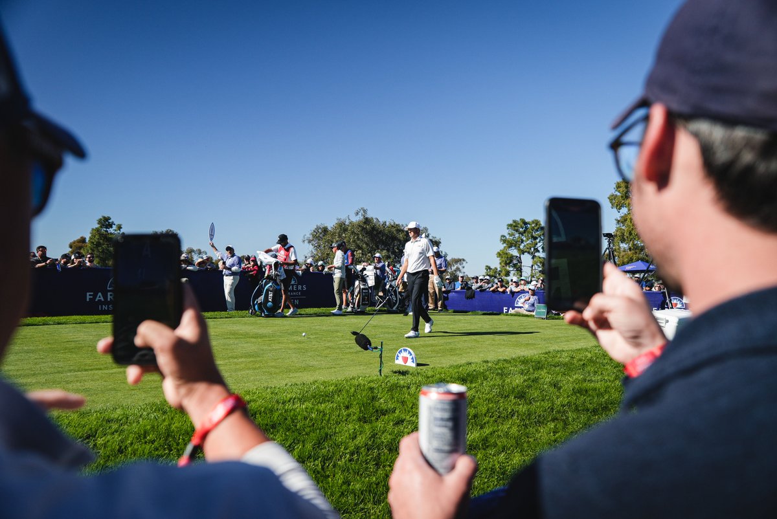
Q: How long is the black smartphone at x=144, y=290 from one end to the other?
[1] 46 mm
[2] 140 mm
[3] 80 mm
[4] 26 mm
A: [2]
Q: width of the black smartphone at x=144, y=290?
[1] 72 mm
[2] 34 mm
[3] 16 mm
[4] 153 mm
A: [1]
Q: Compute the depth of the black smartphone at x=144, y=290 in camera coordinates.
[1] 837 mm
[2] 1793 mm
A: [1]
